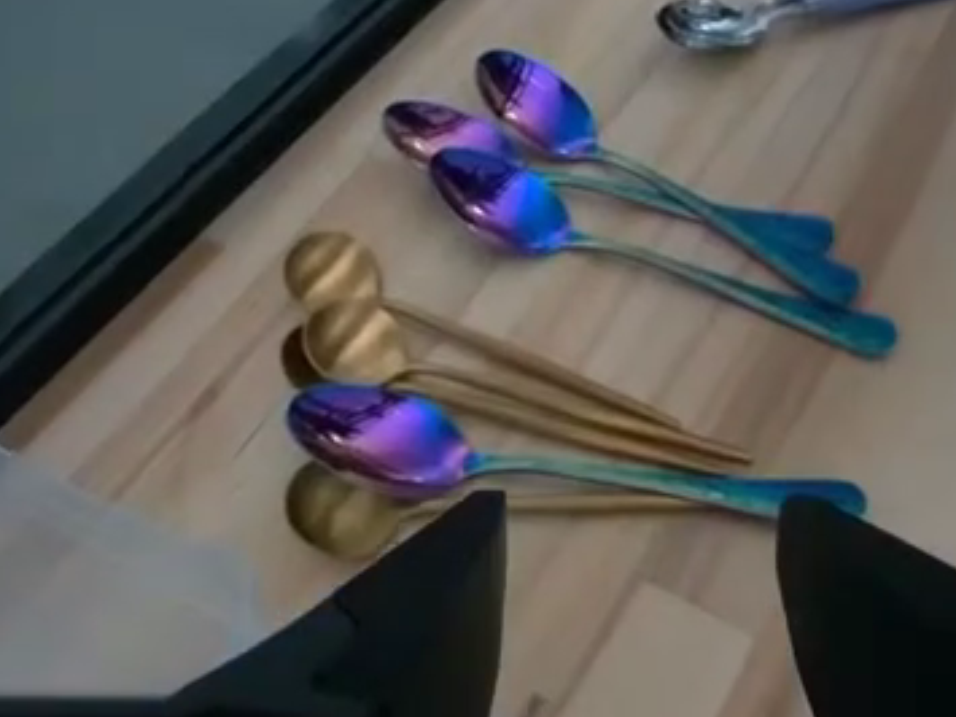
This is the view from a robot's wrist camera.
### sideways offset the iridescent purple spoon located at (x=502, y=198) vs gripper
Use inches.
left 1.7

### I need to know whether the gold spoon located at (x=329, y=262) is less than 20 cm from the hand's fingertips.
no

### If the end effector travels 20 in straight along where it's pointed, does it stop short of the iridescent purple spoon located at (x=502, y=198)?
no

